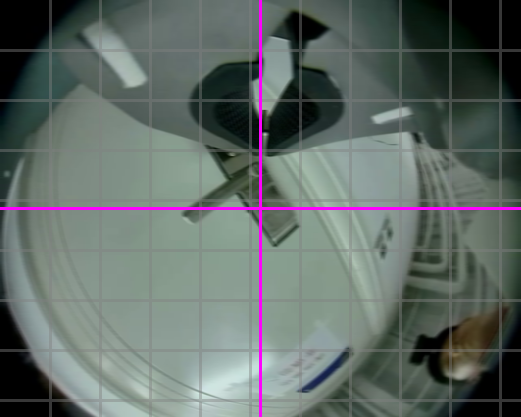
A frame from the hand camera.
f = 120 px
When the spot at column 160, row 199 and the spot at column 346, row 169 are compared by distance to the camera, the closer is the spot at column 160, row 199.
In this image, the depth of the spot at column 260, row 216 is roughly 21.3 cm.
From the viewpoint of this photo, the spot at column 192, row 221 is 18.1 cm away.
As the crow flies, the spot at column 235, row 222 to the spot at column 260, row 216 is 4.5 cm.
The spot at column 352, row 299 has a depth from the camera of 28.2 cm.
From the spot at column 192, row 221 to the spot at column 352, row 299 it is 48.7 cm.
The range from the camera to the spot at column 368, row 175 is 37.9 cm.
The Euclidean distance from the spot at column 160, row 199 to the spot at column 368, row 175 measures 64.1 cm.
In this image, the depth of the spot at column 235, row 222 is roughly 20.9 cm.
